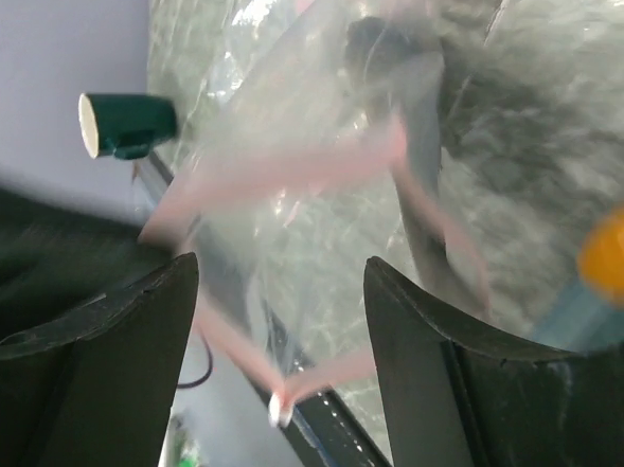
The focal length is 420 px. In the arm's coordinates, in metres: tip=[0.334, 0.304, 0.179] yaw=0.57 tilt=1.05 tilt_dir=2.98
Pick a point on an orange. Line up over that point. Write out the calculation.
Orange: at (601, 254)
Spot straight below the gripper: (503, 202)
Error right in the image ≈ 0.080 m
Error up in the image ≈ 0.016 m (measured parallel to the ground, though from here the point appears below the landing spot)
Image right, in the arm's axes = (cos(yaw), sin(yaw)) = (cos(0.57), sin(0.57)) = (0.842, 0.540)
Image up, in the arm's axes = (-sin(yaw), cos(yaw)) = (-0.540, 0.842)
Move = error right × image right + error up × image up = 0.080 × (0.842, 0.540) + 0.016 × (-0.540, 0.842) = (0.059, 0.057) m
Goal = tip + move = (0.334, 0.304) + (0.059, 0.057) = (0.393, 0.361) m
Distance to move = √(0.059² + 0.057²) = 0.082 m
Lined up already (within 0.02 m)? 0.082 ≥ 0.02, so no
